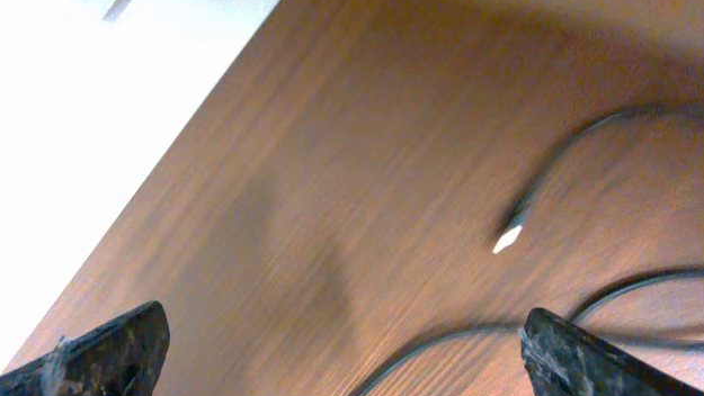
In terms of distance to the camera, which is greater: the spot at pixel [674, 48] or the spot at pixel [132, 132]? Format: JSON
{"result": "spot at pixel [132, 132]"}
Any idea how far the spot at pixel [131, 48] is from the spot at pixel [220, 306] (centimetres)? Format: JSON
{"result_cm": 28}
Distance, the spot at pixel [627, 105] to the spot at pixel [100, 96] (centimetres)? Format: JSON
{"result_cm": 48}
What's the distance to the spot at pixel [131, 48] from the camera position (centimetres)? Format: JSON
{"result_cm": 37}
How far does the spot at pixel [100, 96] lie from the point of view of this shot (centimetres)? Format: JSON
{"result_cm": 37}
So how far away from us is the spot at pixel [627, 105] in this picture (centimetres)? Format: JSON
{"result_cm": 26}
